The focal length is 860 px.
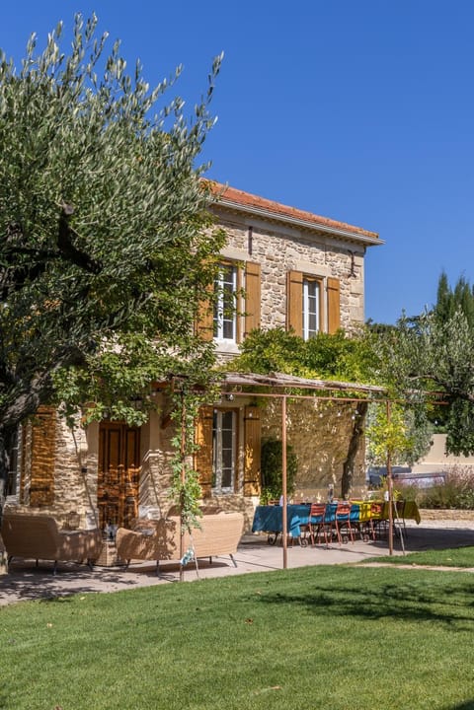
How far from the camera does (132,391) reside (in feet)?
29.4

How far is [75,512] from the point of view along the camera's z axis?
13477 mm

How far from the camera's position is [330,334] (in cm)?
1722

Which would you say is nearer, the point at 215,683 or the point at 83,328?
the point at 215,683

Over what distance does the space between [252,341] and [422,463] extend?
24.0 meters

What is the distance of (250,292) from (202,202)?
6701 millimetres

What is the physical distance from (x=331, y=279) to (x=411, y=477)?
10009 mm

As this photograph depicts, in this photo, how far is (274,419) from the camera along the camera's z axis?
56.1ft

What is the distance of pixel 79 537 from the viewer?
1144cm

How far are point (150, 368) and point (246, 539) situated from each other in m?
7.42

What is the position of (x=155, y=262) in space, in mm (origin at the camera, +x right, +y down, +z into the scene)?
(-916, -1038, 9617)

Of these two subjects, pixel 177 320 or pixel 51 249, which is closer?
pixel 51 249

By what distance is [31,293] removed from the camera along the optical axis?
8195 mm

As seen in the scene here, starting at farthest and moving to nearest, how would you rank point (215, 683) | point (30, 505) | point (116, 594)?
point (30, 505) → point (116, 594) → point (215, 683)

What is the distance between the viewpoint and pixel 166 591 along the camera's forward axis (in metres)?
9.84

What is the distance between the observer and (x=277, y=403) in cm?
1712

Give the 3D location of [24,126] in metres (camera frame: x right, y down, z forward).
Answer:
(-1.84, -1.98, 7.41)

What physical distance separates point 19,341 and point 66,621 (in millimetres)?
2763

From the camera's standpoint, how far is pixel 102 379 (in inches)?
361

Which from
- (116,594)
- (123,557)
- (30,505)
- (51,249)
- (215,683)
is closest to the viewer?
(215,683)

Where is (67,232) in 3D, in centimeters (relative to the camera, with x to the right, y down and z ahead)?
(-127, -92, 643)

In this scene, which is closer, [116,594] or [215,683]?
[215,683]

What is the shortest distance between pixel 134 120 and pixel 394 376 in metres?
7.11
